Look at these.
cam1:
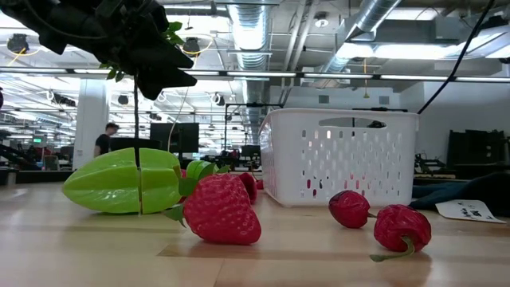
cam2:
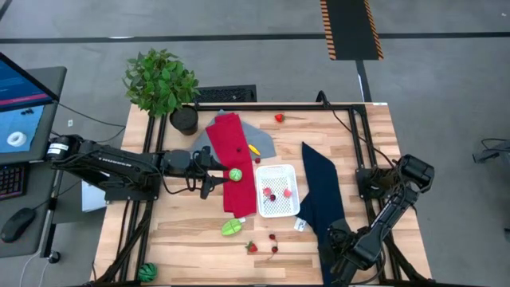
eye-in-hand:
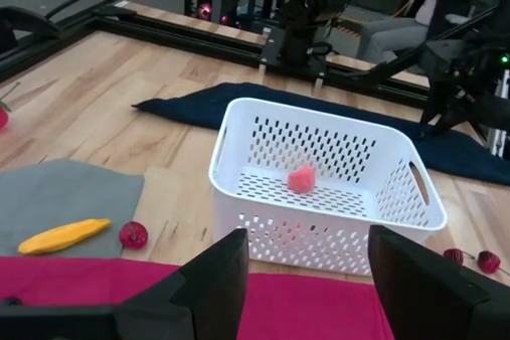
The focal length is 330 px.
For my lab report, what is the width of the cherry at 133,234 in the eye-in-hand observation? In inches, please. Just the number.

1.0

